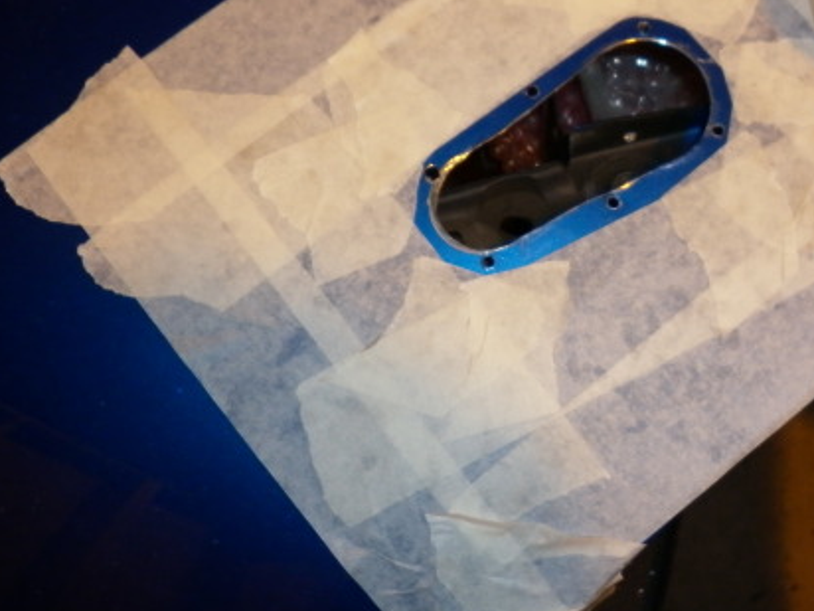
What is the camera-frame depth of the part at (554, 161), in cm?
43.5
